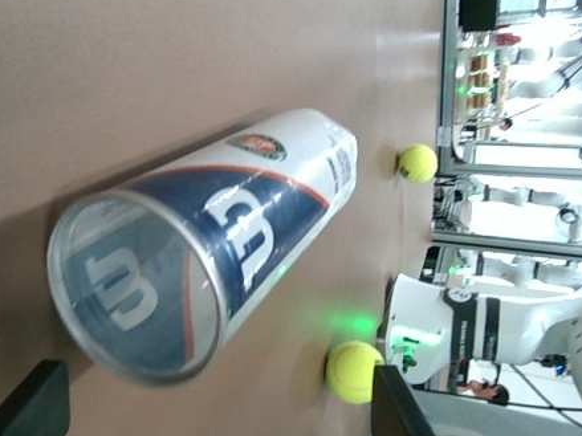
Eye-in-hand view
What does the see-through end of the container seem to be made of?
Clear plastic
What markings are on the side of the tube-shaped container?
It has a large white letter-like logo on a dark blue band, with a thin orange-red stripe along the band's edge.
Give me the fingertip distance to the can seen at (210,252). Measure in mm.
45 mm.
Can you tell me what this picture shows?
A tennis ball can lies on a brownish surface near two yellow tennis balls, with a white robot arm and a bright lab-like room beyond.
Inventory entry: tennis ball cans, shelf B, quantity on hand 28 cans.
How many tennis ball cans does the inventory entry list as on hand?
28 cans
